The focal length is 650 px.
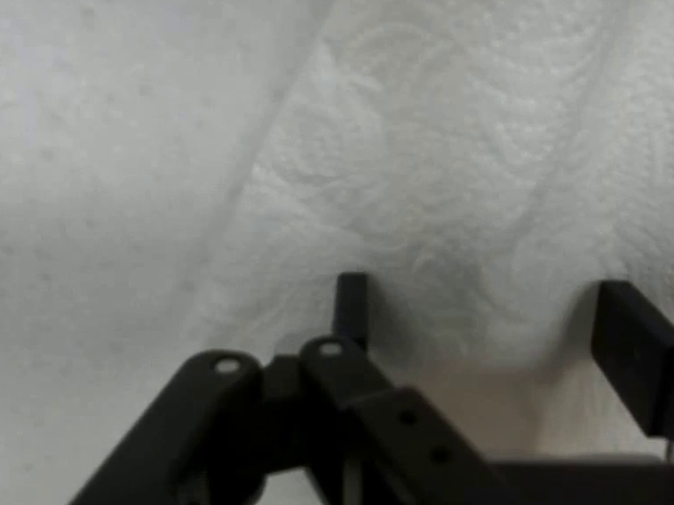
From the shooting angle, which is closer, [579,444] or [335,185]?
[335,185]

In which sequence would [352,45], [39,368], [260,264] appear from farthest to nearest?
1. [39,368]
2. [260,264]
3. [352,45]

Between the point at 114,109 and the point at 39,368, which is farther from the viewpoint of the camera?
the point at 39,368

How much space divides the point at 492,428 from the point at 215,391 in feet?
0.323

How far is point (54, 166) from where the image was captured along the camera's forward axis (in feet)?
0.566

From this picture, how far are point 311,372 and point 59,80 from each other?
0.332 ft

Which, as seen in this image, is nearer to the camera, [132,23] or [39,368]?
[132,23]

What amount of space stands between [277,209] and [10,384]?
4.12 inches

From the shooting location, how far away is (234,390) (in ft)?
0.362

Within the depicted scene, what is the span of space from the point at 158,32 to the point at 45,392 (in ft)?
0.379

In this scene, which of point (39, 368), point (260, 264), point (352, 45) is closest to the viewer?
point (352, 45)

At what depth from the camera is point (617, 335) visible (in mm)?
150

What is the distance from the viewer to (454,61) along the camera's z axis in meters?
0.149

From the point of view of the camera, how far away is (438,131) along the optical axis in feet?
0.507

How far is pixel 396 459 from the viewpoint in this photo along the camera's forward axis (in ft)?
0.285

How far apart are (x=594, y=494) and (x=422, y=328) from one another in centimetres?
8.7

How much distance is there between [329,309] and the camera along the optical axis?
17.5cm

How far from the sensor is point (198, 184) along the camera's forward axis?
6.78 inches

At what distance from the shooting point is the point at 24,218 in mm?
179

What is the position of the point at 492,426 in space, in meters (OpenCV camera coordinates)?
(0.043, 0.048, 0.180)

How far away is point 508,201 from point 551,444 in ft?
0.249

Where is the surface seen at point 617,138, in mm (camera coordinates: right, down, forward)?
(67, -27, 152)

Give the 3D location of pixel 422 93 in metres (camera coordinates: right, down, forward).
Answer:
(0.020, -0.038, 0.152)
